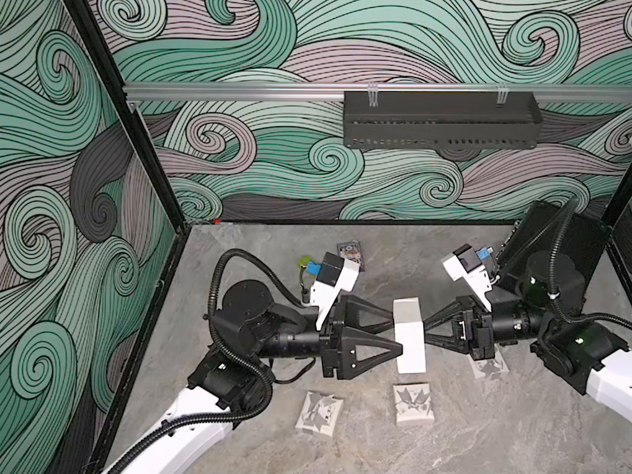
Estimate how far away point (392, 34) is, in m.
0.887
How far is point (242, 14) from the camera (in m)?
0.873
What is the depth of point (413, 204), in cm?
123.3
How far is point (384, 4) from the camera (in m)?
0.853
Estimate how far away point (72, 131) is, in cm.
85.0
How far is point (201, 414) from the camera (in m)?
0.490
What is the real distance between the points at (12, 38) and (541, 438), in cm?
113.7
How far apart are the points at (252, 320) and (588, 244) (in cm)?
103.3
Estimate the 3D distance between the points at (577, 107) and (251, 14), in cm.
72.6
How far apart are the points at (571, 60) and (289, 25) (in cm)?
58.1
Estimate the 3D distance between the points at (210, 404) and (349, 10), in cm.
74.9
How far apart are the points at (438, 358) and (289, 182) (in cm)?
59.9
